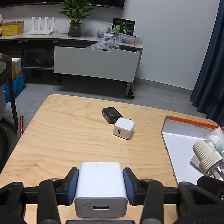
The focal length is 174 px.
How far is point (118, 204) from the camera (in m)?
0.108
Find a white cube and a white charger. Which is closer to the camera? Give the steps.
White cube: pixel (124, 128), depth: about 31.2 cm
White charger: pixel (101, 192), depth: about 10.9 cm
Comparison: 10.9 < 31.2
Answer: white charger
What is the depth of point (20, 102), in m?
0.976
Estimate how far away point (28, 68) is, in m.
1.086
